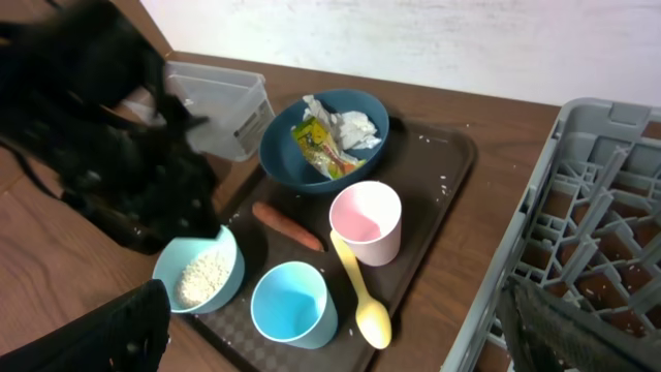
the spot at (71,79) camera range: 224 mm
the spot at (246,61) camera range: 818 mm
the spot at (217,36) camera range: 813 mm
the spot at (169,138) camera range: 286 mm
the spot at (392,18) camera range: 512 mm
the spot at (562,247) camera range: 349 mm
